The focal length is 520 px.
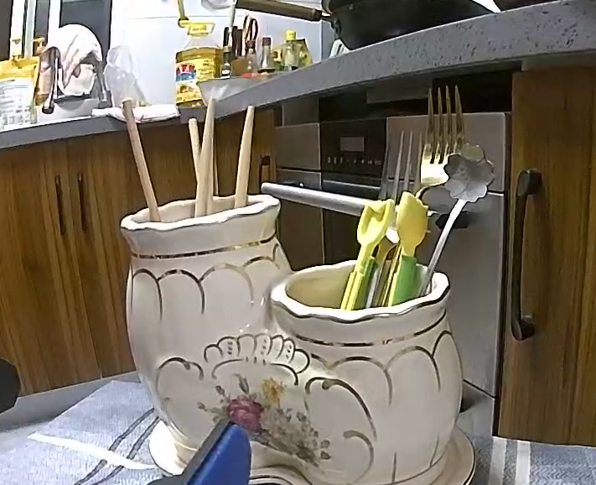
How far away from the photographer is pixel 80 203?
1.260 m

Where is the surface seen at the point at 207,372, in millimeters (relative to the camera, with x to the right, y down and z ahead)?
(-43, 57, 228)

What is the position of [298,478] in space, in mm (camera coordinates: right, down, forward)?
(-4, 115, 237)

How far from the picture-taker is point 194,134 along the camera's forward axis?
0.994 ft

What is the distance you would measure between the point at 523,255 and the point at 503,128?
116mm

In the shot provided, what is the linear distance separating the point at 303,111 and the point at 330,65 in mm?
298

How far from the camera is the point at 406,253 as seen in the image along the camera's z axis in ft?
0.816

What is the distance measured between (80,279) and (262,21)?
39.50 inches

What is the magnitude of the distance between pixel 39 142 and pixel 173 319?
1.162 metres

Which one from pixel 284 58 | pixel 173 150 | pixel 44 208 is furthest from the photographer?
pixel 284 58

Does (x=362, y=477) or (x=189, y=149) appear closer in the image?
(x=362, y=477)

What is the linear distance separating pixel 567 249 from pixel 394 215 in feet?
0.684

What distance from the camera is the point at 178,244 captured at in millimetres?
226

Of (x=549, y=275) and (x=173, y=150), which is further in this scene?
(x=173, y=150)

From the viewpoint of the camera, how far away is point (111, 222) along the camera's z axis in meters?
1.303

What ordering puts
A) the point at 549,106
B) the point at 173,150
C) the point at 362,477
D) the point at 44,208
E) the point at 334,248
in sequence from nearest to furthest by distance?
the point at 362,477, the point at 549,106, the point at 334,248, the point at 44,208, the point at 173,150

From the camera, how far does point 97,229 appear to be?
128.9 cm

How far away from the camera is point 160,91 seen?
172.8 cm

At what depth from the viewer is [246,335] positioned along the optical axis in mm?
228

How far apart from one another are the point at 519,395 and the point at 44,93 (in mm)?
1671

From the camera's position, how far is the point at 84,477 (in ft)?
0.921

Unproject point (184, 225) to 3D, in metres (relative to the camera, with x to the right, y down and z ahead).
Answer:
(-0.050, -0.008, 0.223)

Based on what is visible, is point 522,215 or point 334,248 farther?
point 334,248
